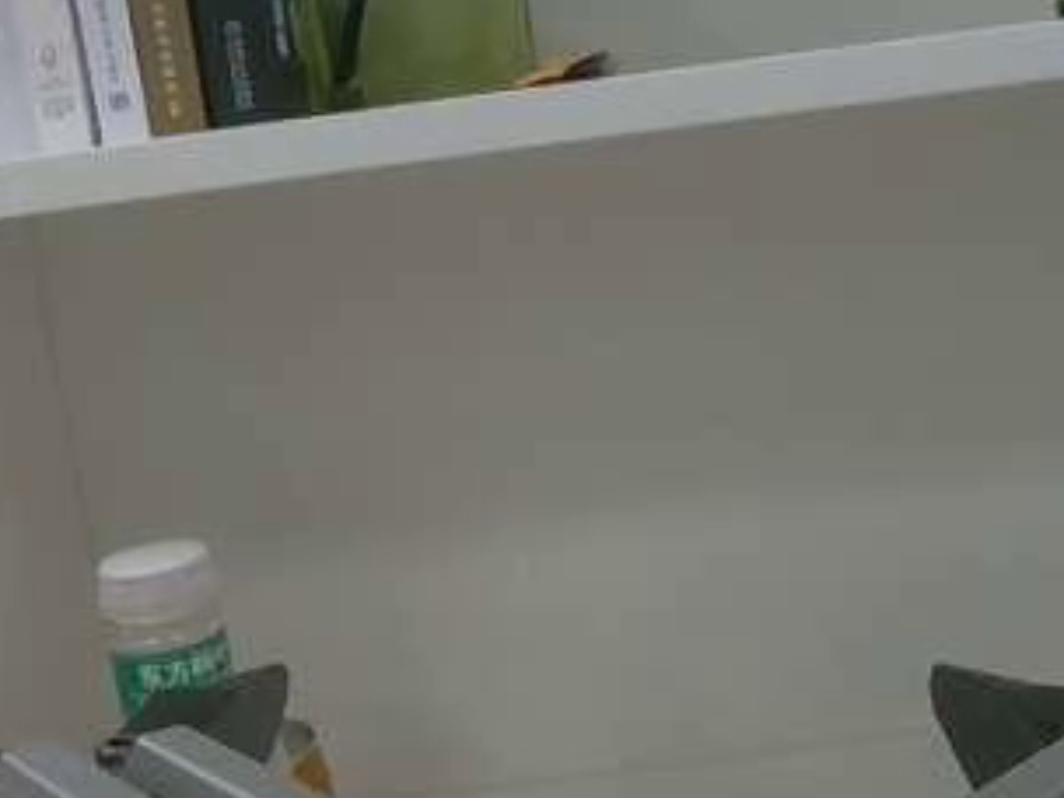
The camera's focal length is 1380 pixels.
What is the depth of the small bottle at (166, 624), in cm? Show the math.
Actual size ≈ 3.9 cm
Opposite edges: (108, 635), (221, 614)
Size in the image = √((221 - 108)² + (635 - 614)²) = 115 px
Depth = focal length · actual size / size in the image = 1380 · 3.9 / 115 = 46.8 cm
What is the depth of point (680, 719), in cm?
71.7
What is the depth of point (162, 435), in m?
0.688
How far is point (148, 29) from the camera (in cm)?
47.1
